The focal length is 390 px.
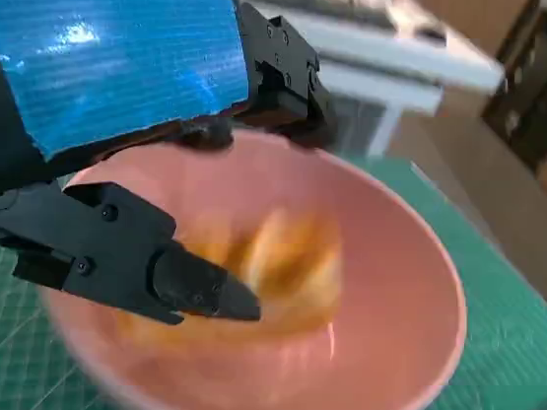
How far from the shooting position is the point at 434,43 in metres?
0.915

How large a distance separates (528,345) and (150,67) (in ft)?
1.143

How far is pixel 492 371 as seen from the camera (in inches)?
10.79

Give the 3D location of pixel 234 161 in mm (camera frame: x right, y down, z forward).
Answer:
(-26, -29, 253)

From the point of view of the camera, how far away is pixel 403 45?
852 millimetres

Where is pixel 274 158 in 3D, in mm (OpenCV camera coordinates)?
(0, -31, 258)

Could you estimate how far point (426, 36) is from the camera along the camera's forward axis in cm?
95.5

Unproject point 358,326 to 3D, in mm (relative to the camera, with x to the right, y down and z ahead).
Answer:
(48, 70, 221)

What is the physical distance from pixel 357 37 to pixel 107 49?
2.903 ft

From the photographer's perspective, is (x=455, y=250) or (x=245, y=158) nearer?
(x=245, y=158)

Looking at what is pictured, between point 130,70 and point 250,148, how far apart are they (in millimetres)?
195

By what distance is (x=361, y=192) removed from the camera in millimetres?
249

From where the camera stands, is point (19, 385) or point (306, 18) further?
point (306, 18)

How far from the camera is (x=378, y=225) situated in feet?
0.783

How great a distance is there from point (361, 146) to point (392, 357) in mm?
1238

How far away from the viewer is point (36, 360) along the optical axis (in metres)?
0.200

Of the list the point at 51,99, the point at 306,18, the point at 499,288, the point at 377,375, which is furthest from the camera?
the point at 306,18

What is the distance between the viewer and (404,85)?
89.7cm

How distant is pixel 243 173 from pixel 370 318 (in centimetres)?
11.9

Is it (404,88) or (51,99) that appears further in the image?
(404,88)

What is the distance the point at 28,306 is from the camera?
223mm

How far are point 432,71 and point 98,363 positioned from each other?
0.925 metres

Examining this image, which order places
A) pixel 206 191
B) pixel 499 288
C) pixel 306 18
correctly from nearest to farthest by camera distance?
pixel 206 191 < pixel 499 288 < pixel 306 18
